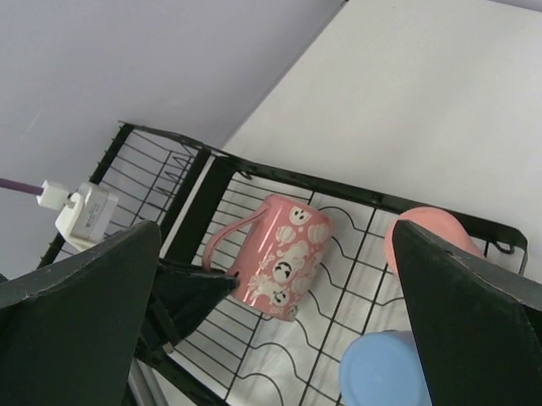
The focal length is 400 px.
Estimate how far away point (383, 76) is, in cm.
57.6
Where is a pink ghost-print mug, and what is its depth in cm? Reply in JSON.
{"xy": [282, 250], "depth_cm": 40.4}
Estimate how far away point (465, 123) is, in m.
0.482
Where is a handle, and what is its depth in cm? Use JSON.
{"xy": [226, 230], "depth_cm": 42.0}
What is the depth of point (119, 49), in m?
0.561
